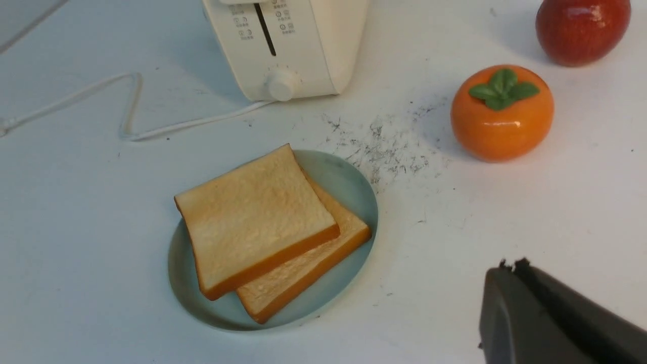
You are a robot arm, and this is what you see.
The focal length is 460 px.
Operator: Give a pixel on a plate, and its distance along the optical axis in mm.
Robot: 354,186, 416 millimeters
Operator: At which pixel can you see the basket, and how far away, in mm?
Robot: no basket in view
